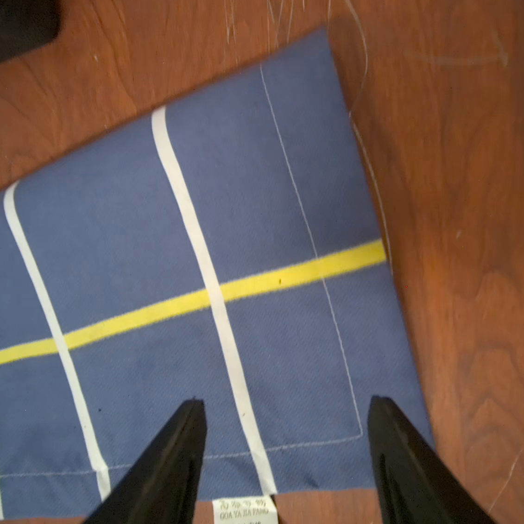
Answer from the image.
Compared with the left side of the image, does the right side show more or less of the blue cloth at (98, 214)? Format: JSON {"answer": "less"}
To slide the blue cloth at (98, 214) away from the centre of the photo, which side of it should I push, left or right? Format: JSON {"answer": "right"}
